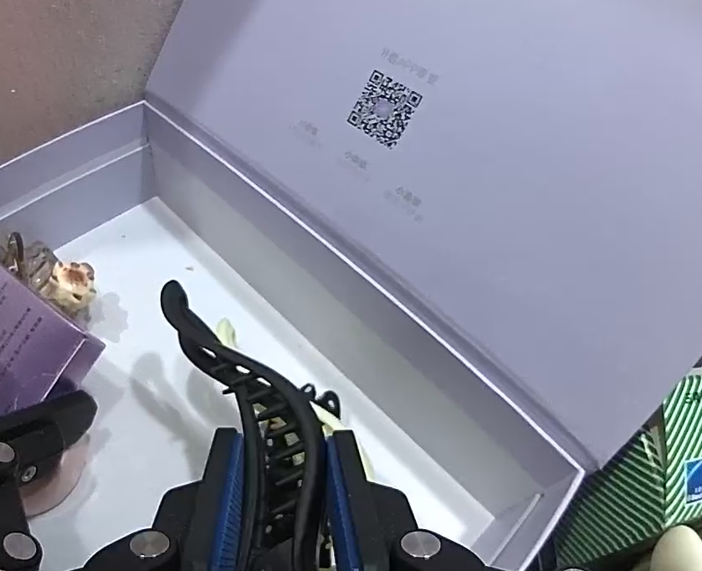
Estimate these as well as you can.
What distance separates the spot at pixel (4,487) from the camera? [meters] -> 0.091 m
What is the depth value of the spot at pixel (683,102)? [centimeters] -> 10.4 cm
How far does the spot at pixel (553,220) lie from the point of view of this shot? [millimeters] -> 127 mm
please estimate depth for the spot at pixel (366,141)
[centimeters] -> 15.2 cm
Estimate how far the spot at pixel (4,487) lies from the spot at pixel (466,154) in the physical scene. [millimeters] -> 144 mm
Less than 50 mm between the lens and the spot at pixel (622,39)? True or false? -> False
